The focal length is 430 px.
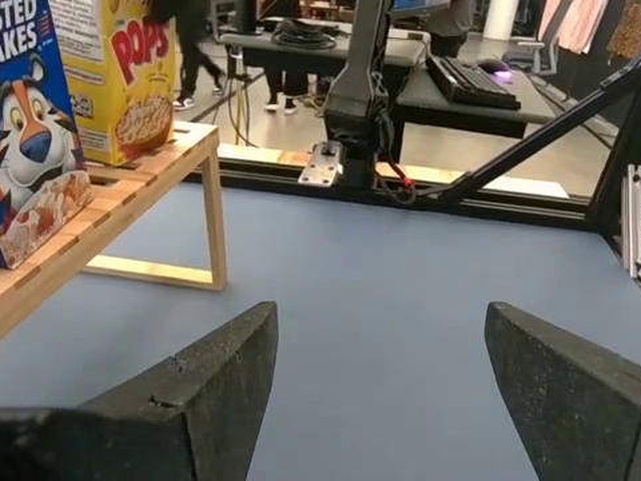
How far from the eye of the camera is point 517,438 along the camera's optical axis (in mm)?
321

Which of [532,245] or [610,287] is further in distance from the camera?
[532,245]

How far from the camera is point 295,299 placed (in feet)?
1.49

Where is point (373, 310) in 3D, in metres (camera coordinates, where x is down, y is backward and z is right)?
(0.072, -0.443, 0.055)

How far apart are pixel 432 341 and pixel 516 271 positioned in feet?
0.59

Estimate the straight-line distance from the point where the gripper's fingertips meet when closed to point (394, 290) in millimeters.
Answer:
372

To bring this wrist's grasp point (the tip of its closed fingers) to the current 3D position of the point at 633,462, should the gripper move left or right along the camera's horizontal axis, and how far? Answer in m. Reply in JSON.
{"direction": "right", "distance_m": 0.027}

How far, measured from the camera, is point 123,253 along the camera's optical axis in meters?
0.50

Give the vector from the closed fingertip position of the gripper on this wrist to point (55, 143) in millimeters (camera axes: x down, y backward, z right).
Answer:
(-66, -104, -143)

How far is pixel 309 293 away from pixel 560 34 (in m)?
5.25

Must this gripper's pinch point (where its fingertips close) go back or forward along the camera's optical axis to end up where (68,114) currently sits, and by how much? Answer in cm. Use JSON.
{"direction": "forward", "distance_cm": 11.4}

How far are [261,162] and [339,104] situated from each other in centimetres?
19.4

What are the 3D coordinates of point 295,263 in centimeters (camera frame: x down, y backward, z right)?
(2.7, -50.7, -2.8)

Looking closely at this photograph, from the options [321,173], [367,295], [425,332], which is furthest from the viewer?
[321,173]

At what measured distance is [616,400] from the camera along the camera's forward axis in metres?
0.06

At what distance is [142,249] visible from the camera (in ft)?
1.68

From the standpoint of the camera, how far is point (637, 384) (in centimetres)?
6.2

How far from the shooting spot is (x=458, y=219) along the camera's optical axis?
61.7 centimetres

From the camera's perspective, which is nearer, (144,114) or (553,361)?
(553,361)

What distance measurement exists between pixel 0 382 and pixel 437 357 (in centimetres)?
36.1

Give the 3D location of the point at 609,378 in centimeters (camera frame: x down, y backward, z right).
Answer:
(2.1, -6.3, 4.5)

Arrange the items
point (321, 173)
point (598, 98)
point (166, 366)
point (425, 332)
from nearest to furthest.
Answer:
point (166, 366) → point (425, 332) → point (598, 98) → point (321, 173)

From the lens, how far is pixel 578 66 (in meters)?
4.23

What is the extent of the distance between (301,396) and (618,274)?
433mm

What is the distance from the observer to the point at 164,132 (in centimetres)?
32.2

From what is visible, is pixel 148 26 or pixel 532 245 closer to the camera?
pixel 148 26

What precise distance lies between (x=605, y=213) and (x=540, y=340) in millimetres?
626
